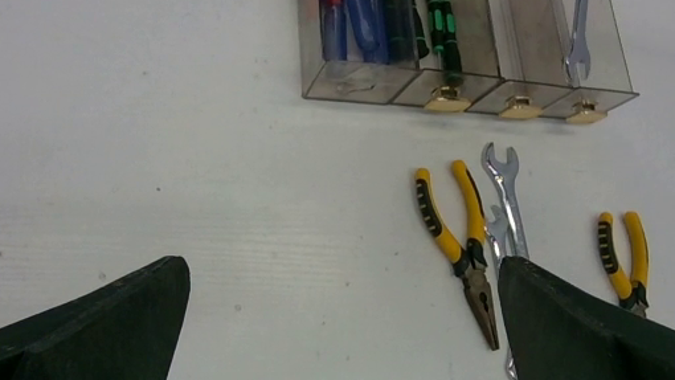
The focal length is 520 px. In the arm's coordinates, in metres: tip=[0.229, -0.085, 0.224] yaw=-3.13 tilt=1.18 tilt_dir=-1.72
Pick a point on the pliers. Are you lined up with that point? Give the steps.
Pliers: at (469, 262)
Where the gripper would land if it went straight down: (234, 316)
Offset right in the image ≈ 0.189 m
Offset up in the image ≈ 0.047 m
Image right, in the arm's axes = (cos(yaw), sin(yaw)) = (cos(-3.13), sin(-3.13)) = (-1.000, -0.012)
Image up, in the arm's axes = (-sin(yaw), cos(yaw)) = (0.012, -1.000)
Move = offset right * image right + offset up * image up = 0.189 * (-1.000, -0.012) + 0.047 * (0.012, -1.000) = (-0.188, -0.049) m
Target = tip + move = (0.229, -0.085) + (-0.188, -0.049) = (0.041, -0.134) m
Length of the move = sqrt((-0.188)^2 + (-0.049)^2) = 0.194 m
Lined up (within 0.02 m)? 0.194 >= 0.02, so no
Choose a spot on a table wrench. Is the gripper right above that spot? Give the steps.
Table wrench: at (507, 225)
Where the gripper would land if it went straight down: (234, 316)
Offset right in the image ≈ 0.240 m
Offset up in the image ≈ 0.085 m
Image right, in the arm's axes = (cos(yaw), sin(yaw)) = (cos(-3.13), sin(-3.13)) = (-1.000, -0.012)
Image up, in the arm's axes = (-sin(yaw), cos(yaw)) = (0.012, -1.000)
Move = offset right * image right + offset up * image up = 0.240 * (-1.000, -0.012) + 0.085 * (0.012, -1.000) = (-0.239, -0.088) m
Target = tip + move = (0.229, -0.085) + (-0.239, -0.088) = (-0.010, -0.173) m
Length of the move = sqrt((-0.239)^2 + (-0.088)^2) = 0.255 m
Lined up (within 0.02 m)? 0.255 >= 0.02, so no
